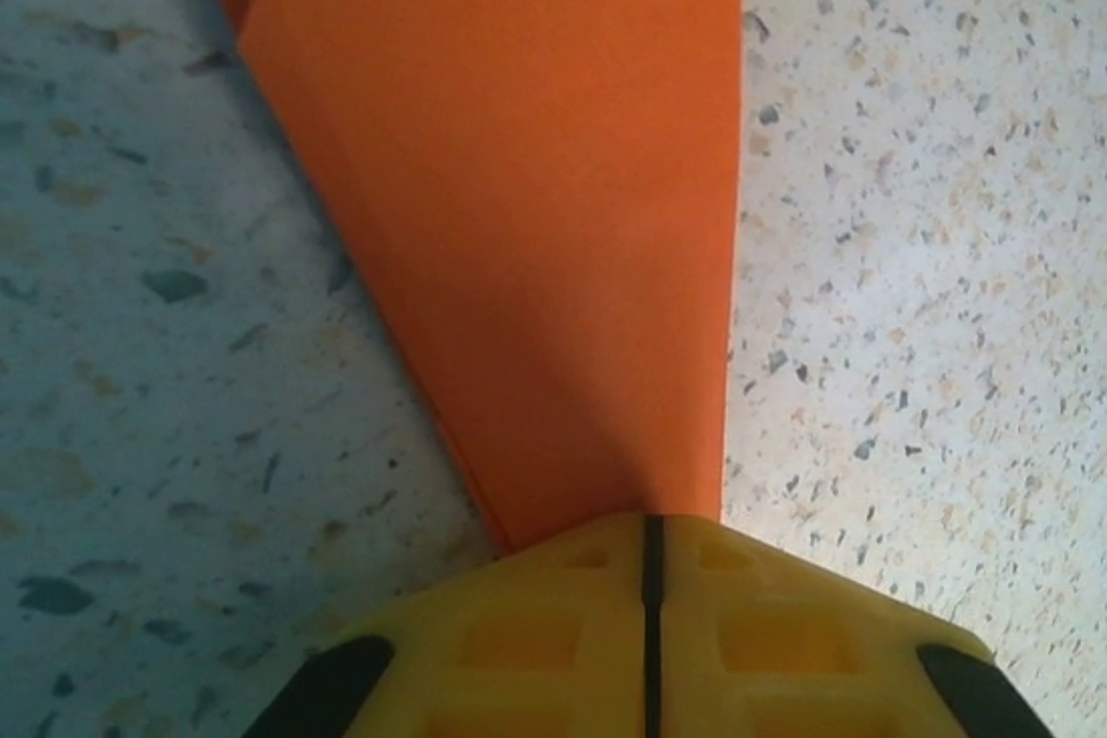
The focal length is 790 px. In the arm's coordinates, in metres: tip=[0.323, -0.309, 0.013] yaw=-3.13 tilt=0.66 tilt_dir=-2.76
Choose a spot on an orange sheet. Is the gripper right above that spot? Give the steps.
Orange sheet: at (490, 35)
Where the gripper would land: (639, 529)
Error right in the image ≈ -0.018 m
Error up in the image ≈ 0.058 m
Image right, in the arm's axes = (cos(yaw), sin(yaw)) = (cos(-3.13), sin(-3.13)) = (-1.000, -0.012)
Image up, in the arm's axes = (-sin(yaw), cos(yaw)) = (0.012, -1.000)
Move = error right × image right + error up × image up = -0.018 × (-1.000, -0.012) + 0.058 × (0.012, -1.000) = (0.019, -0.058) m
Goal = tip + move = (0.323, -0.309) + (0.019, -0.058) = (0.342, -0.367) m
Distance to move = √(0.019² + (-0.058)²) = 0.061 m
Lined up (within 0.02 m)? 0.061 ≥ 0.02, so no
